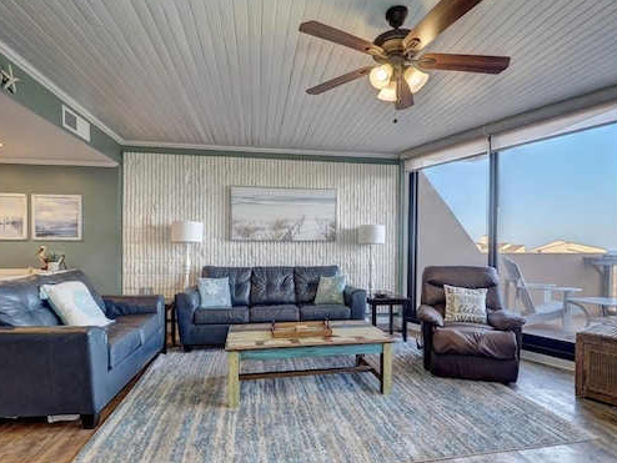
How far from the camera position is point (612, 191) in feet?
10.4

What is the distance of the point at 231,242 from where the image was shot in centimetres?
476

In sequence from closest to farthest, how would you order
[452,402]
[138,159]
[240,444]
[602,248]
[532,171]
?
[240,444], [452,402], [602,248], [532,171], [138,159]

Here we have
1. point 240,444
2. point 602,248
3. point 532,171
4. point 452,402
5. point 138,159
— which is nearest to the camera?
point 240,444

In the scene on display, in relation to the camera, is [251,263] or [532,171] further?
[251,263]

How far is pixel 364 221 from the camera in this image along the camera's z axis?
5150 mm

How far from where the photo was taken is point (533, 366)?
3.31 m

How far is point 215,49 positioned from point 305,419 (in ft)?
8.97

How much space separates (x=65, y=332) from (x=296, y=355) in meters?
1.56

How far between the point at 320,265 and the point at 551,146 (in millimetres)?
3173

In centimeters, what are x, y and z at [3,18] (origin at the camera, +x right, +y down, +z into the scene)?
(-193, -133, 211)

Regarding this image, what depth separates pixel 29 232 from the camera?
169 inches

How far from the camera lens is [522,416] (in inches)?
88.2

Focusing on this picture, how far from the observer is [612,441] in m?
1.96

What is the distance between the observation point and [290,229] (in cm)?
487

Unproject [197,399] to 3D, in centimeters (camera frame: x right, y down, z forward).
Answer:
(-87, 134, 243)

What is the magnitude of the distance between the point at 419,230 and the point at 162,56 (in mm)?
4133

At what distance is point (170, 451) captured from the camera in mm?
1797

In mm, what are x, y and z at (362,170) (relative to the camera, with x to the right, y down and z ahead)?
(856, -947, 5207)

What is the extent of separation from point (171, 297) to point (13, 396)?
258 cm

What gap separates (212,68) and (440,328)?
300 centimetres

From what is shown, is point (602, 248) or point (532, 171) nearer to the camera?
point (602, 248)

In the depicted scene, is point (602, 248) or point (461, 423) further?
point (602, 248)
